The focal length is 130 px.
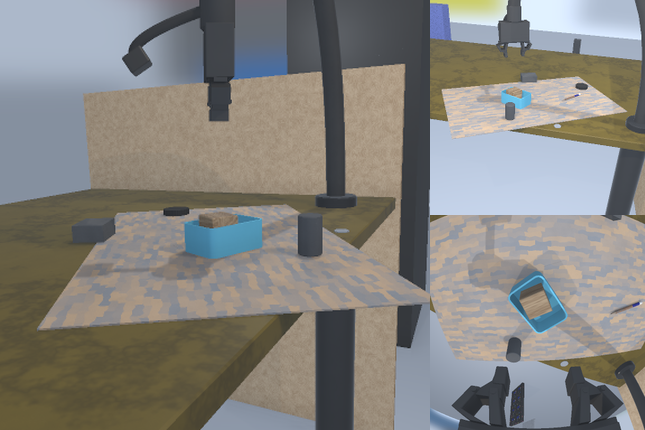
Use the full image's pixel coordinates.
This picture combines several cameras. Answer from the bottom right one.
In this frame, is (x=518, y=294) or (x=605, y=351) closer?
(x=518, y=294)

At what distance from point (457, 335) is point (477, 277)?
0.17 meters

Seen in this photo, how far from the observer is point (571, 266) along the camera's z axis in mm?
232

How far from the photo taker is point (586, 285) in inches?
9.97

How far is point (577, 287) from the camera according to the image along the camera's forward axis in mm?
255

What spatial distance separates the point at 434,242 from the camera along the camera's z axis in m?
0.18

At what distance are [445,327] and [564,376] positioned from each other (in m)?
1.44

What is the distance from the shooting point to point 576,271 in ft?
0.78

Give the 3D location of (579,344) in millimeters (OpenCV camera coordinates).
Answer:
(111, 57, 337)

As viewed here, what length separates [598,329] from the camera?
1.036ft

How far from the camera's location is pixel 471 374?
1.40 meters

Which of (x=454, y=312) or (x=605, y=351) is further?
(x=605, y=351)

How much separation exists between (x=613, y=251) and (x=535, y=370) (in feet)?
4.37

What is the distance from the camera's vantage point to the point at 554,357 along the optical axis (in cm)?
35.7

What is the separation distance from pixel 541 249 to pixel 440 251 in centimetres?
20.6

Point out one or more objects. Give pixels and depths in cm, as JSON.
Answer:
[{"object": "pen", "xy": [627, 307], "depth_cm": 27.8}, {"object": "tray", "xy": [545, 319], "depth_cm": 28.5}, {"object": "coin", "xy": [564, 364], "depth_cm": 37.5}, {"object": "block", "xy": [535, 301], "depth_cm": 21.2}, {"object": "cylinder", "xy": [513, 350], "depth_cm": 27.4}]

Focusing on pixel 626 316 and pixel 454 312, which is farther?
pixel 626 316

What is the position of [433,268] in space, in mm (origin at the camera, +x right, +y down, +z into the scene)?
(-221, -116, 208)
